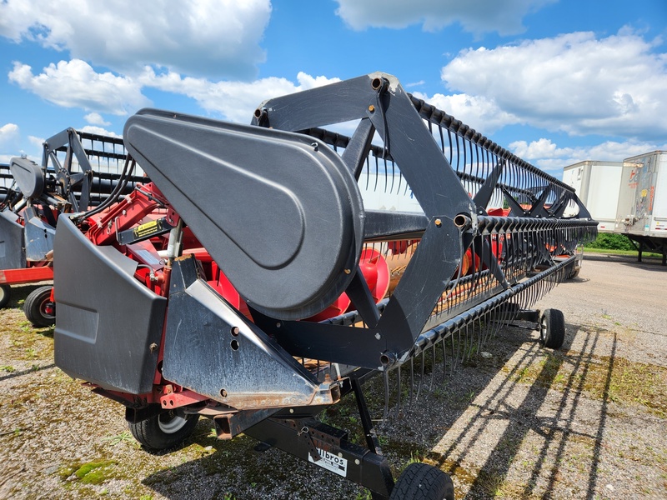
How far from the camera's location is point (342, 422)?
3426 millimetres

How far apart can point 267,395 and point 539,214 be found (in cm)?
452

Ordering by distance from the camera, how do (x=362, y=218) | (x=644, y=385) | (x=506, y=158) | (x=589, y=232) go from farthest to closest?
(x=589, y=232) → (x=644, y=385) → (x=506, y=158) → (x=362, y=218)

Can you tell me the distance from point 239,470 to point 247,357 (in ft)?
4.70

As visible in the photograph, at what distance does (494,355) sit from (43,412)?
179 inches

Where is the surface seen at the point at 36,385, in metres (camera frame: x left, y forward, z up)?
(2.71, 4.05, -1.23)

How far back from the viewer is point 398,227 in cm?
175

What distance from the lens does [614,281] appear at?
469 inches

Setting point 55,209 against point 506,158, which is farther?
point 55,209

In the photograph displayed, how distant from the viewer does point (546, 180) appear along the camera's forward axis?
5.37 m

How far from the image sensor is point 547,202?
681cm

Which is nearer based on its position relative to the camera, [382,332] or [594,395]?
[382,332]

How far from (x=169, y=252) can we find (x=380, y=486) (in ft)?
4.59

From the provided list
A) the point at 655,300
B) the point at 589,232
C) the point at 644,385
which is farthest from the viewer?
the point at 655,300

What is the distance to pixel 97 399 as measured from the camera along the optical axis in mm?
3791

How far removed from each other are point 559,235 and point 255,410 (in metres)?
3.44

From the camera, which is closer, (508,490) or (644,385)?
(508,490)

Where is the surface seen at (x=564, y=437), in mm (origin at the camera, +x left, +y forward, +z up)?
(-1755, 3377, -1426)

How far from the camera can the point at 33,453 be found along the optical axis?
293cm

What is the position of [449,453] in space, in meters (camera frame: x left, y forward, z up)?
(-0.80, 3.05, -1.40)

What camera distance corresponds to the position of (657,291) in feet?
34.6

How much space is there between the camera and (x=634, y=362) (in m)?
5.27

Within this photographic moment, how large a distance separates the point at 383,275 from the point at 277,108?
5.93ft
